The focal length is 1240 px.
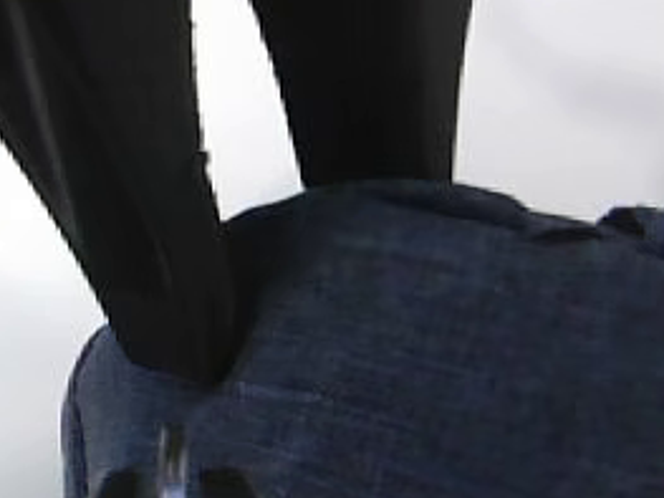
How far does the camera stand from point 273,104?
1.377ft

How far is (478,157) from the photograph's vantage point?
41.8 cm

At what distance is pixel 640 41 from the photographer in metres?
0.437

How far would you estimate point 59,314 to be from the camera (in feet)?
1.280

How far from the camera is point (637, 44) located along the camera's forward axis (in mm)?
437

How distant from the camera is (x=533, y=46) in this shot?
1.424 feet

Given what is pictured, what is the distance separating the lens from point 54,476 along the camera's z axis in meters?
0.372

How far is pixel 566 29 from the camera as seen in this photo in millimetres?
437

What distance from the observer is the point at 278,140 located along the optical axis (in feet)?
1.360
